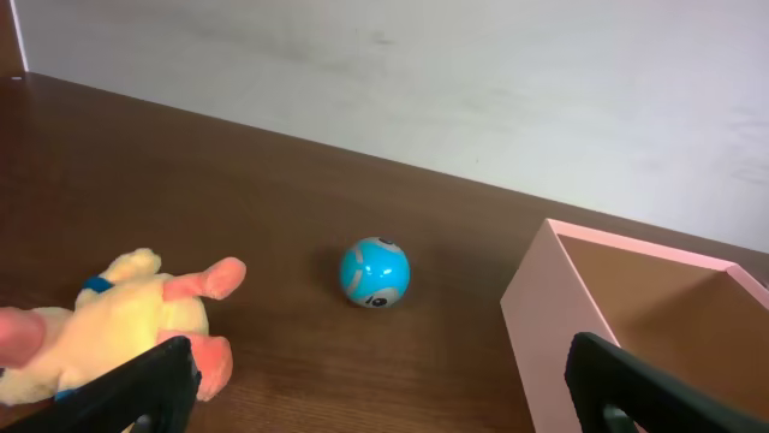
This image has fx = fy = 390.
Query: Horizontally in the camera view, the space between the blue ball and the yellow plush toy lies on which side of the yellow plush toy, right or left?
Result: right
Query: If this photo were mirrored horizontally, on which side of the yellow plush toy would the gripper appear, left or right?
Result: left
